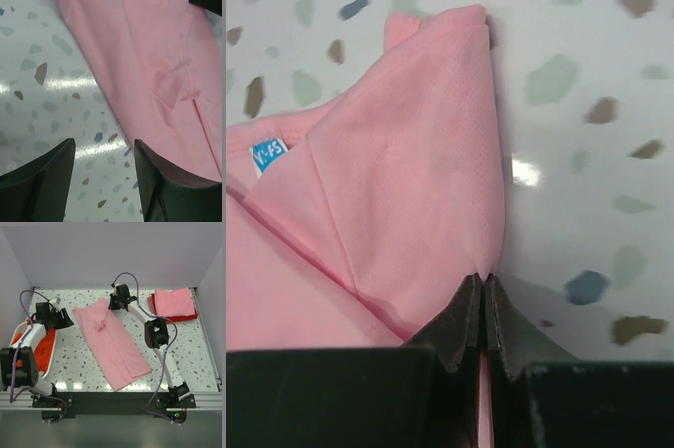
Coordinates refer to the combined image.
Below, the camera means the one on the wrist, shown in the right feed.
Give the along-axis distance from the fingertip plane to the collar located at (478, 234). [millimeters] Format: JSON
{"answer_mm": 11}
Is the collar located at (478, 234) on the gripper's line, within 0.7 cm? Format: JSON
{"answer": false}
